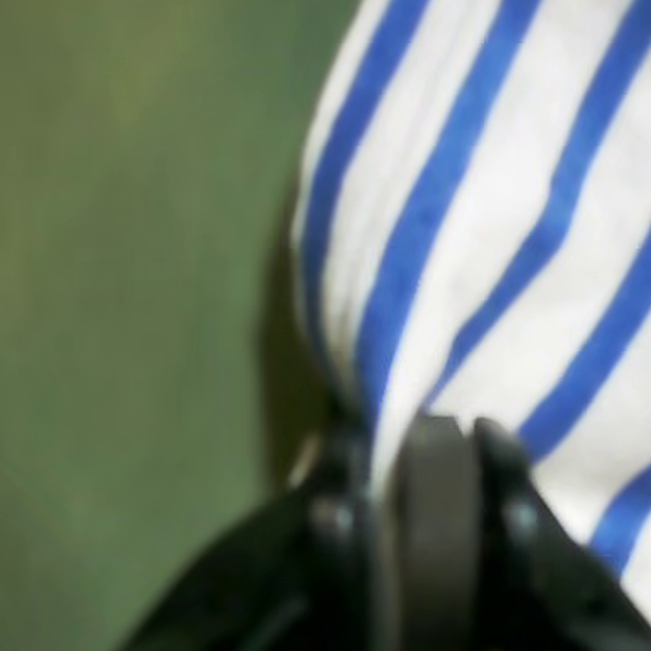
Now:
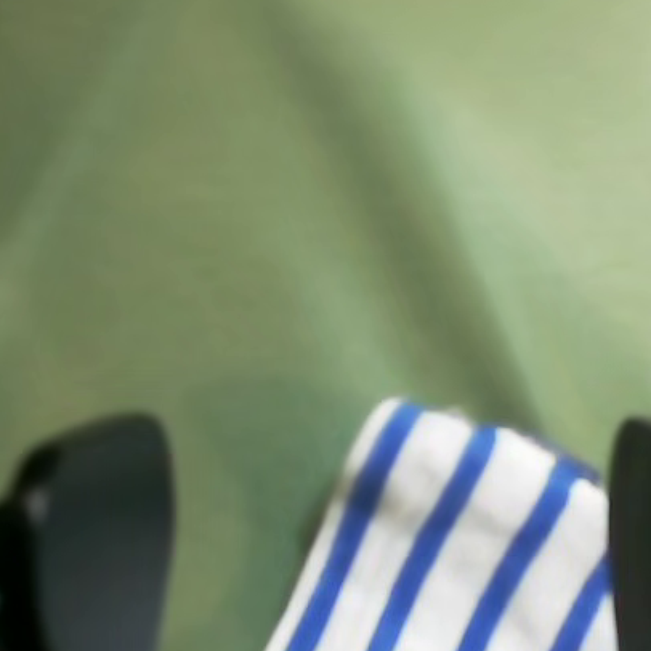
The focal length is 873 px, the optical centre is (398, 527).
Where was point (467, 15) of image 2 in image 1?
out of view
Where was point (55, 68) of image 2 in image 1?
out of view
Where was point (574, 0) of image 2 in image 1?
out of view
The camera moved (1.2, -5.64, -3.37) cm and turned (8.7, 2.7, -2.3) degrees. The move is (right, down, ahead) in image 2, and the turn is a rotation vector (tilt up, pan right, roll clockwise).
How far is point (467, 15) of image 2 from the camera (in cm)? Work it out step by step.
Match in image 1: out of view, so can't triangulate
Depth ≈ 22.4 cm
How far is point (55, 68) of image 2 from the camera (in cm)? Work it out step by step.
Match in image 1: out of view, so can't triangulate
Depth ≈ 21.0 cm
